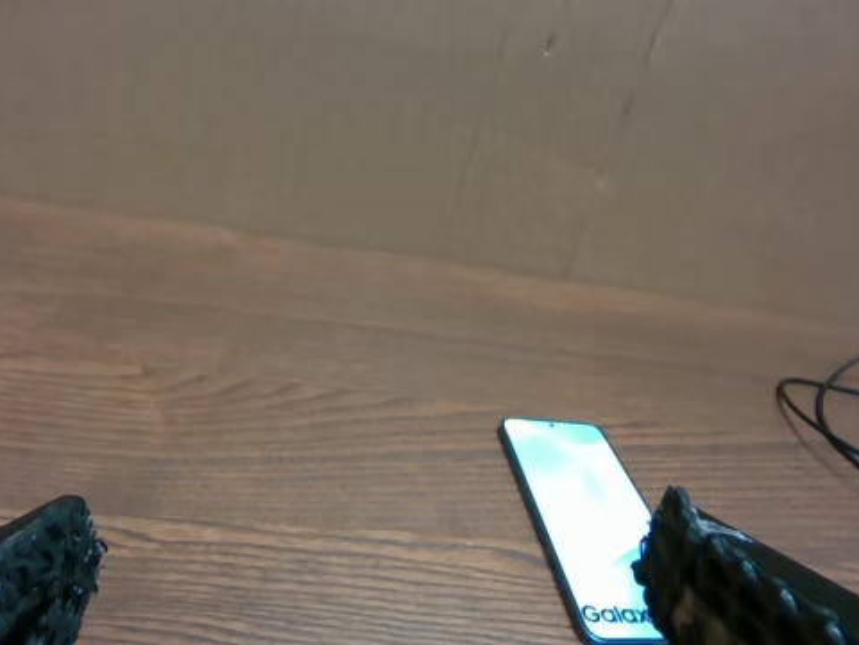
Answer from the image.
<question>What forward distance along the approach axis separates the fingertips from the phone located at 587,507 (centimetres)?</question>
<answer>Approximately 18.6 cm</answer>
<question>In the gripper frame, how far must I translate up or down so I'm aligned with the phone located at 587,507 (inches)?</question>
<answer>Down by 6.8 in</answer>
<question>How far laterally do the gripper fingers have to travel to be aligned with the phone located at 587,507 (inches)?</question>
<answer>Right by 4.8 in</answer>
